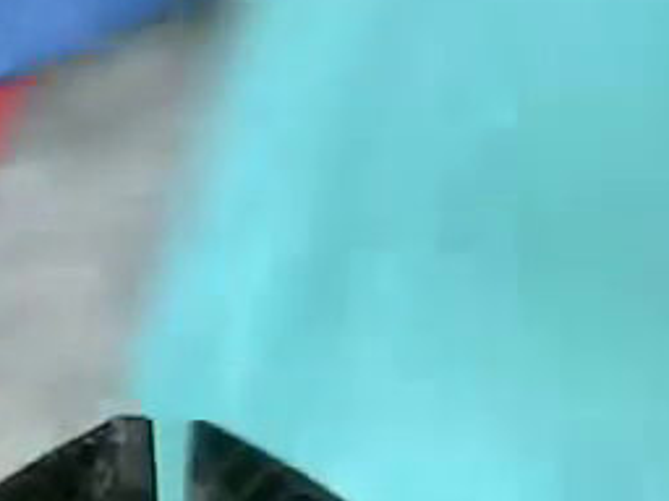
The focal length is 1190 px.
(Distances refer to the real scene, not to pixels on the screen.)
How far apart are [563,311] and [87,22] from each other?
0.309 ft

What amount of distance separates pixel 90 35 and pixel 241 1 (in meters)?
0.04

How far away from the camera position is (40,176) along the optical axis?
0.619 ft

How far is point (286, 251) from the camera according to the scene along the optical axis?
0.644 feet

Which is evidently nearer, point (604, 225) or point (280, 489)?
point (280, 489)

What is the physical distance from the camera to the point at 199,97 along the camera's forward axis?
0.622 ft

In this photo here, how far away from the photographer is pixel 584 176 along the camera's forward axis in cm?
20.0

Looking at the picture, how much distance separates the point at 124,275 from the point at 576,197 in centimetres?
7.5

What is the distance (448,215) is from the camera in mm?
199

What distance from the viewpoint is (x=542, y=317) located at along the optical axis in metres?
0.20

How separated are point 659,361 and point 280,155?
0.239 ft

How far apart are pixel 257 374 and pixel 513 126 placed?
58 mm

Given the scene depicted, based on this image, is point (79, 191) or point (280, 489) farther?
point (79, 191)

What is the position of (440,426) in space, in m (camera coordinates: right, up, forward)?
(0.018, -0.030, 0.205)

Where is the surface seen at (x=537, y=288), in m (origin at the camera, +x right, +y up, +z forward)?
(0.033, -0.006, 0.203)

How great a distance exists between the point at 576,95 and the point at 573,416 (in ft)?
0.18

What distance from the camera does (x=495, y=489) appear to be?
0.21 m

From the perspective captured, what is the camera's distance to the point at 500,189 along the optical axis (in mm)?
199

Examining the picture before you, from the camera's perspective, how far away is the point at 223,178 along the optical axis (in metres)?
0.19

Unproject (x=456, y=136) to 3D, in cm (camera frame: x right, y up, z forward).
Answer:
(1.9, 1.8, 19.6)
